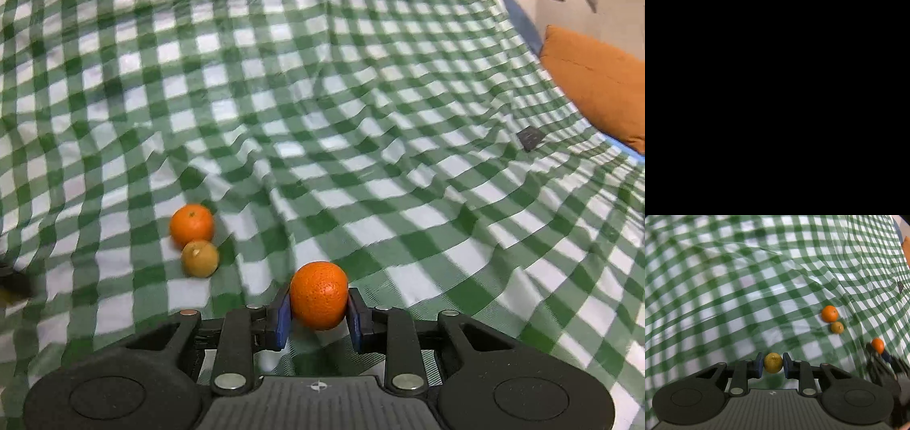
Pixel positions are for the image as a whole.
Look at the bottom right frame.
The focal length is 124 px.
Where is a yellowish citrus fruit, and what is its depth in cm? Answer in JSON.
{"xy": [773, 365], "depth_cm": 12.3}
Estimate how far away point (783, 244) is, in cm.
31.6
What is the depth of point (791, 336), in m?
0.240
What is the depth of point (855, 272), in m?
0.348
